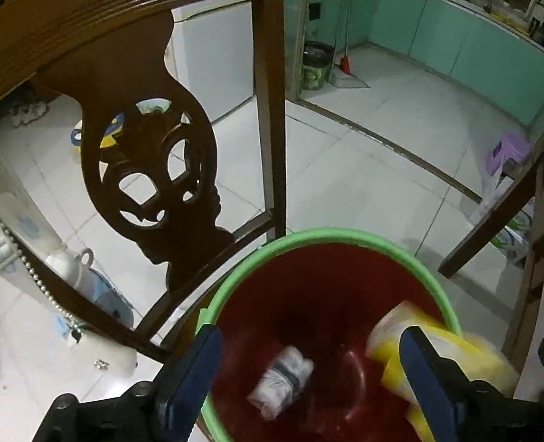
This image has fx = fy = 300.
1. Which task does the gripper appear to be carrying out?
Dropping an item into a bin
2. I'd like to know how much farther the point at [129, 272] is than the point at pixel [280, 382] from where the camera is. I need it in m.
0.709 m
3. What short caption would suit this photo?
Gripper above a round container
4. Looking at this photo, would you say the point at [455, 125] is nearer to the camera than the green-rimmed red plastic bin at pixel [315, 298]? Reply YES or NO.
NO
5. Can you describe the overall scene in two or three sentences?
A black gripper is over a round container with a dark red inside and a green rim, and a blurry yellow object is near its fingers. A pale crumpled item lies inside the container. Dark carved wooden furniture stands around it on a light tiled floor, with a broom or dustpan in the background.
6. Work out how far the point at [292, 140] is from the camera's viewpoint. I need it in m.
1.415 m
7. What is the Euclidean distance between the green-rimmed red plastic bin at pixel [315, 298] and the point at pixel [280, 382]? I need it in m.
0.114 m
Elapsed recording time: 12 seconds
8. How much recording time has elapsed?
12 seconds
